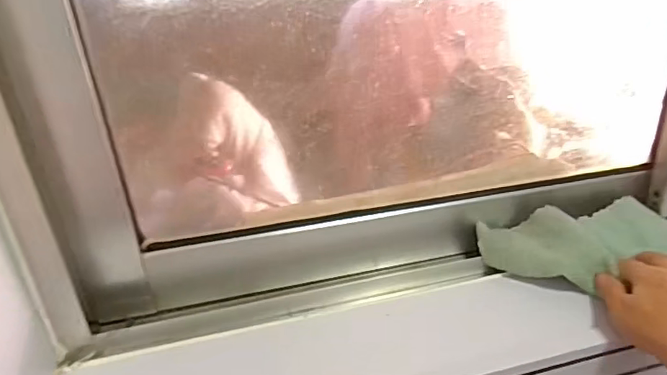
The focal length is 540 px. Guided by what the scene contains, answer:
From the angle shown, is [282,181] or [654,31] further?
[282,181]

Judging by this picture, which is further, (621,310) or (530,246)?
(530,246)

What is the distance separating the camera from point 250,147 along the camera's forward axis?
5.596 ft

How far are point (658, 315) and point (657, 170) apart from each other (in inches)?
9.15

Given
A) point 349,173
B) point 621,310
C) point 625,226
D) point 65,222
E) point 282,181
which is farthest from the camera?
point 282,181

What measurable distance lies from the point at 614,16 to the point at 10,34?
82.3 cm

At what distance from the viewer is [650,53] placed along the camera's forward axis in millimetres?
820

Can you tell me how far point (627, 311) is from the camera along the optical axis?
0.421 meters

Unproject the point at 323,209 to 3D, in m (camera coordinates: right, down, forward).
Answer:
(-0.009, 0.024, 0.588)

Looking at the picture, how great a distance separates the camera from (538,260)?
505 mm

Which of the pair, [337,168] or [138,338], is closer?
[138,338]

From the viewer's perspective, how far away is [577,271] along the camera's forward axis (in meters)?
0.479

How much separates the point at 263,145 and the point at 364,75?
127.0 centimetres

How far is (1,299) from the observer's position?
391mm

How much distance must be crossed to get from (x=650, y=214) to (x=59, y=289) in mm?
566

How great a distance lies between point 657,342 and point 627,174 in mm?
249

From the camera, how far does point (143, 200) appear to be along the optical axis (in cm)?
59.5

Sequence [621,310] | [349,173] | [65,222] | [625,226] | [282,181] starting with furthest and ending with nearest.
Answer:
[282,181] → [349,173] → [625,226] → [65,222] → [621,310]

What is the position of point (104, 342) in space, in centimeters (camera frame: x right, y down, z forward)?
(-19.4, 13.4, 48.6)

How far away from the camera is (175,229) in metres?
0.622

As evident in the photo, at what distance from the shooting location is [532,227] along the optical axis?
55.0cm

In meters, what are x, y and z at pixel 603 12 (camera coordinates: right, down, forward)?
(0.443, -0.286, 0.857)

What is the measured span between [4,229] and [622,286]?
0.493 m
